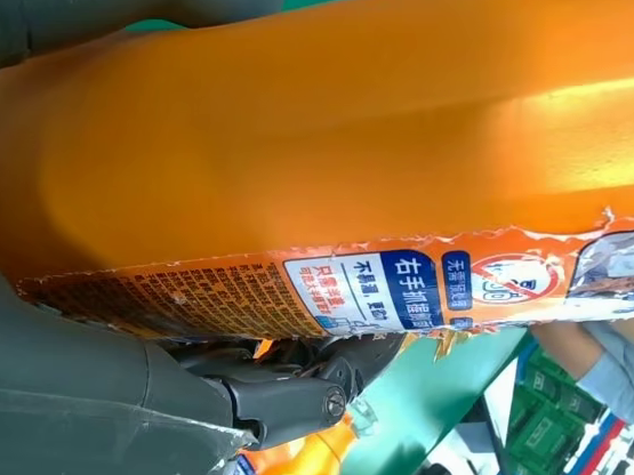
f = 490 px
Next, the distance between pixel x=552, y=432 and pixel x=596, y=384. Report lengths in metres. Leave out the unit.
1.71
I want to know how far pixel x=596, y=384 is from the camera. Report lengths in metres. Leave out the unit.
0.74
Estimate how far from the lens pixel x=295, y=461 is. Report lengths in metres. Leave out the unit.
0.40
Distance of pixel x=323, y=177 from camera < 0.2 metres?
yep
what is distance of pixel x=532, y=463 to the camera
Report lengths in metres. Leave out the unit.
2.12
